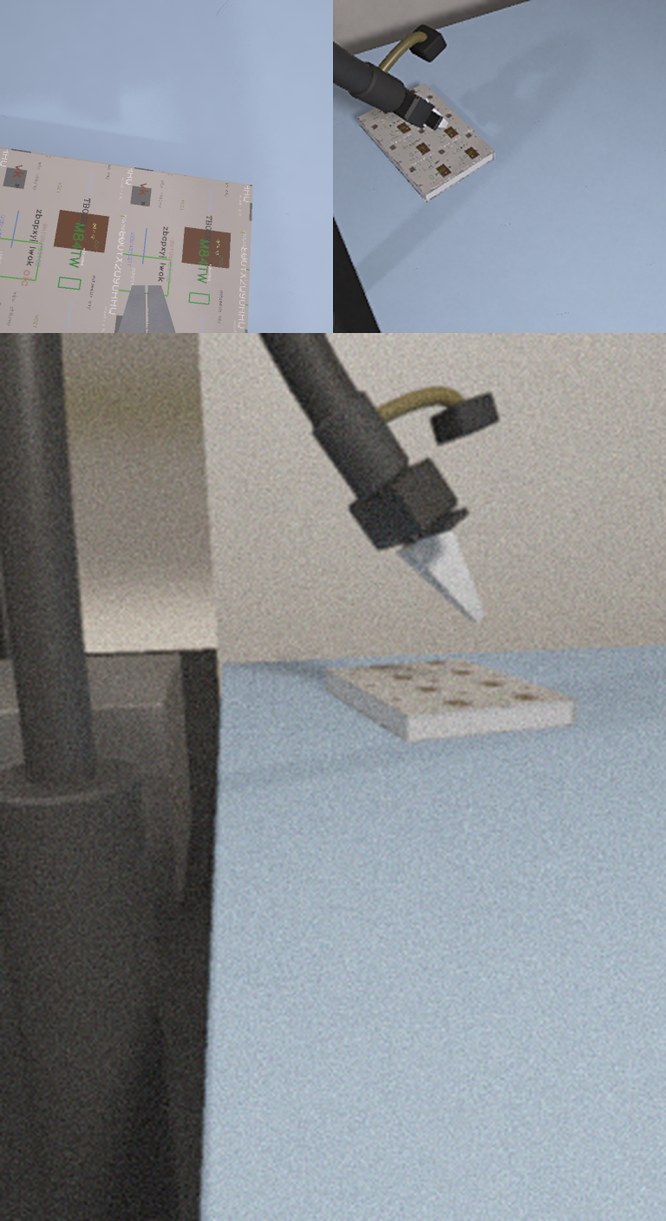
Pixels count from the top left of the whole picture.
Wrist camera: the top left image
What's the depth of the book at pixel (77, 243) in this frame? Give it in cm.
approximately 18.9 cm
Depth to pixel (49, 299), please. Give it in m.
approximately 0.180 m
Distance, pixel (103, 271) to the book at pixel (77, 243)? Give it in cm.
approximately 1.7 cm
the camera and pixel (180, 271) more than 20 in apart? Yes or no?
no
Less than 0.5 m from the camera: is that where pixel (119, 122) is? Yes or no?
yes
